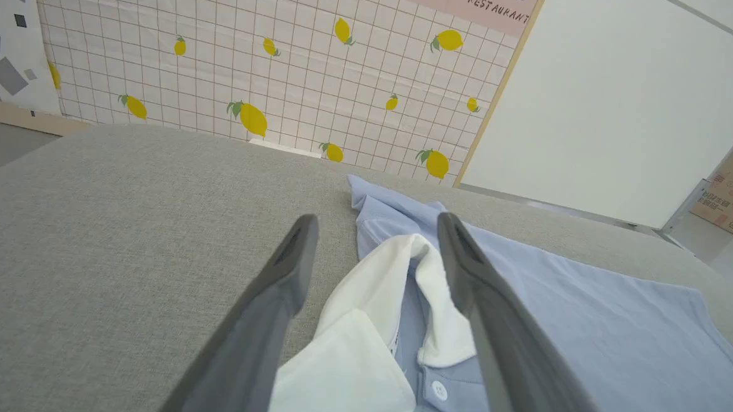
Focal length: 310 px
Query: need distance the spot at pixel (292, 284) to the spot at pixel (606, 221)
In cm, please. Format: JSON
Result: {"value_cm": 174}
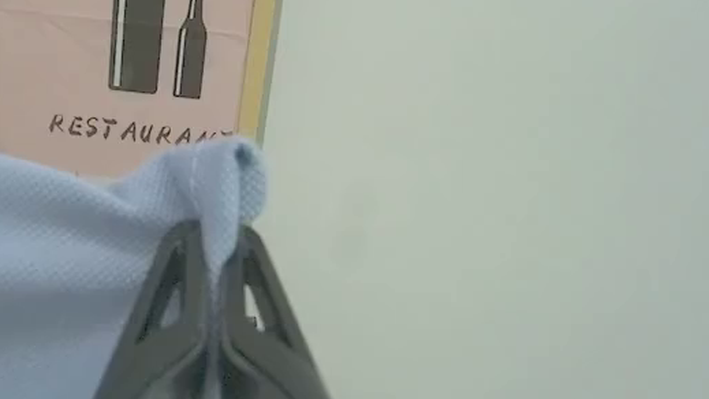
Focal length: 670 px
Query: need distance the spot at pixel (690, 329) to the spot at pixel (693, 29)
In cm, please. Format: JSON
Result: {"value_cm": 42}
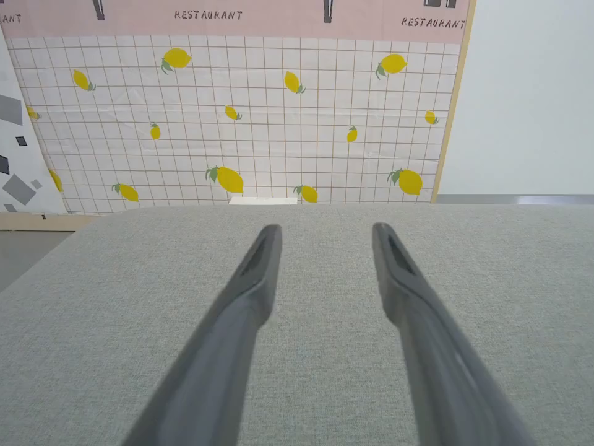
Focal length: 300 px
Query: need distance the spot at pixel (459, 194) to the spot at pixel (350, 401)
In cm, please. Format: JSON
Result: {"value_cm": 119}
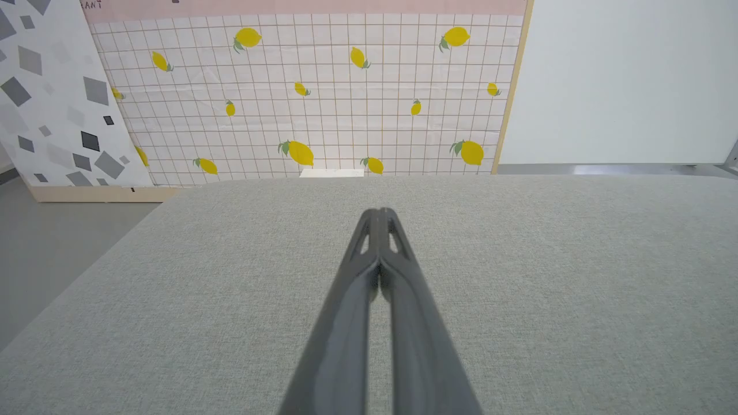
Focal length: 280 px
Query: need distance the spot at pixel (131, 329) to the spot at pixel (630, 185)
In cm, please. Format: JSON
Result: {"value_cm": 68}
